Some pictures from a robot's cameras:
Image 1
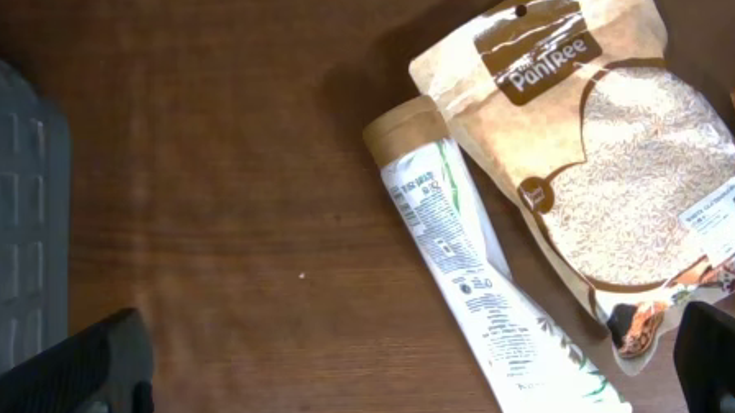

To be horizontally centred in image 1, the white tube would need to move left.
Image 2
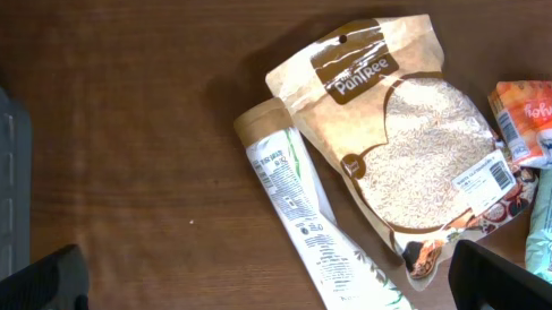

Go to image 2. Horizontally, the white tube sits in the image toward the right.
